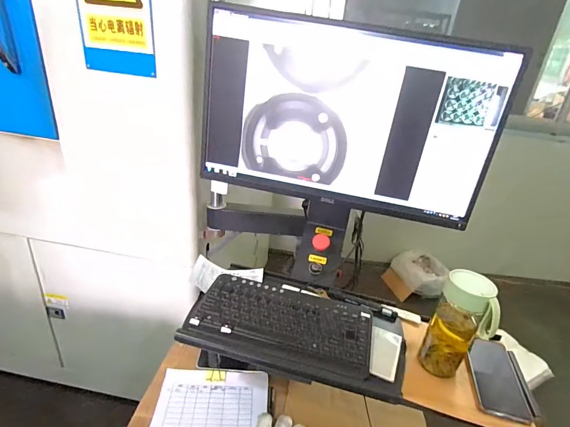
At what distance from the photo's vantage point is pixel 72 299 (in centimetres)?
111.4

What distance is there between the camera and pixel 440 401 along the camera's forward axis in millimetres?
526

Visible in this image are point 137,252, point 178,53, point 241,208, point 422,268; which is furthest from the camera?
point 422,268

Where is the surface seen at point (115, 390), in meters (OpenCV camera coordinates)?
(-0.580, 0.605, 1.185)

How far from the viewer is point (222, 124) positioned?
69.5 cm

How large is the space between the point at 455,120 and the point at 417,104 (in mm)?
72

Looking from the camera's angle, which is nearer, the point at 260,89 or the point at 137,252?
the point at 260,89

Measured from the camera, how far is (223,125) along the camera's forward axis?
2.279 feet

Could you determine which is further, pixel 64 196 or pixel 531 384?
pixel 531 384

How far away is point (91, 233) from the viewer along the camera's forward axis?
1.046m

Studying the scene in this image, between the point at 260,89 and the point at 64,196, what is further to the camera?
the point at 64,196

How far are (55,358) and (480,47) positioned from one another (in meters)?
1.441

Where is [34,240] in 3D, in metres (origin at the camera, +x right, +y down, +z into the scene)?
(-0.721, 0.079, 1.019)

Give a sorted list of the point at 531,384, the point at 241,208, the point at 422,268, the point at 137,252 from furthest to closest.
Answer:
the point at 422,268 > the point at 531,384 > the point at 137,252 > the point at 241,208

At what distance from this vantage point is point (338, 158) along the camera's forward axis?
670 mm

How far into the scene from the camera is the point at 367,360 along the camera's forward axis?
0.563 m

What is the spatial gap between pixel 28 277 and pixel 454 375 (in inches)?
46.21

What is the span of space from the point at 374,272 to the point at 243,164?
64.30 inches

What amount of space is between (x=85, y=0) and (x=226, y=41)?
31.2cm

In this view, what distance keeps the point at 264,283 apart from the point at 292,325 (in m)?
0.128

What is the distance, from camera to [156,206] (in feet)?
3.601

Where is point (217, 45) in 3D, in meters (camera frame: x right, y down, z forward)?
(-0.123, -0.306, 0.646)

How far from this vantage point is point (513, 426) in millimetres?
493
